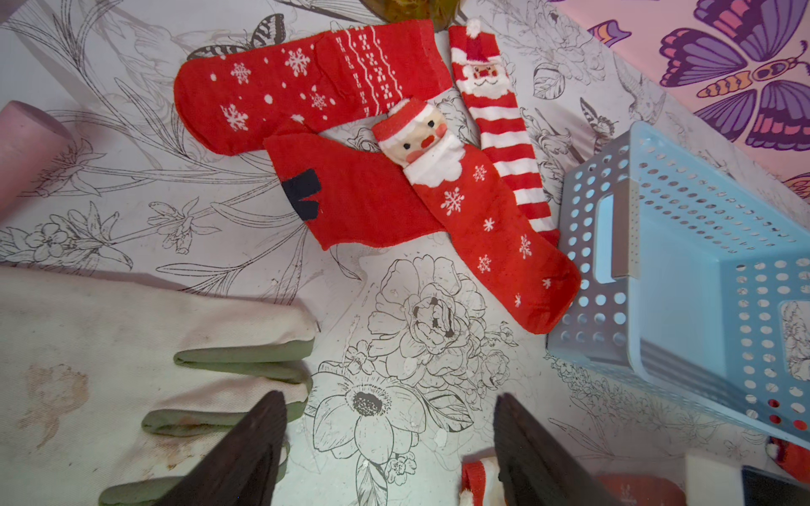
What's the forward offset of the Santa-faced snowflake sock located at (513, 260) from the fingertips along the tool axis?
Approx. 169 mm.
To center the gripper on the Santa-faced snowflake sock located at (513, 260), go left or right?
Right.
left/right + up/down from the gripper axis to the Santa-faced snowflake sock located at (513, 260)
Right by 114 mm, down by 42 mm.
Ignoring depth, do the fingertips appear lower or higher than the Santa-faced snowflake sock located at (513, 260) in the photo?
Lower.
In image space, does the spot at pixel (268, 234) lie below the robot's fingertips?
No.
